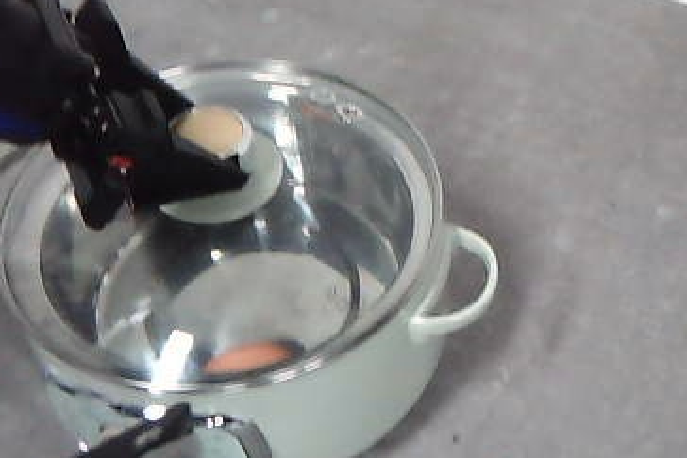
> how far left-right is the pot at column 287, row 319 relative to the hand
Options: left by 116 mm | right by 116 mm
left by 116 mm
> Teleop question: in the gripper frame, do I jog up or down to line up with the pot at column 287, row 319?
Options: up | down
down
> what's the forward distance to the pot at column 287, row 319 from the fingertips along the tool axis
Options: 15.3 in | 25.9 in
15.3 in
